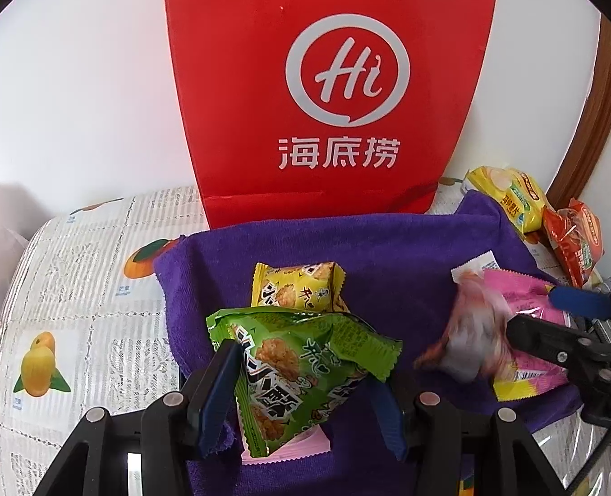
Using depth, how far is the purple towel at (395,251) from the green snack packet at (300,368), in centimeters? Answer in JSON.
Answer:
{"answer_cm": 17.7}
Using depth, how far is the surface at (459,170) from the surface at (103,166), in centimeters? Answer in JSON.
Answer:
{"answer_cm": 50.1}
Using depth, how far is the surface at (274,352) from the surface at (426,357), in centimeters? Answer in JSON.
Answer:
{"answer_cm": 12.0}
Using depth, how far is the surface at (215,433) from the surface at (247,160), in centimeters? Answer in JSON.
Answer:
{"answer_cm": 17.8}
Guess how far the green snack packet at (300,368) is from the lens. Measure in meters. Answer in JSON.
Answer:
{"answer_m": 0.094}
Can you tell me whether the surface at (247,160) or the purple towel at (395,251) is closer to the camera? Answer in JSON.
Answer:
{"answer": "surface at (247,160)"}
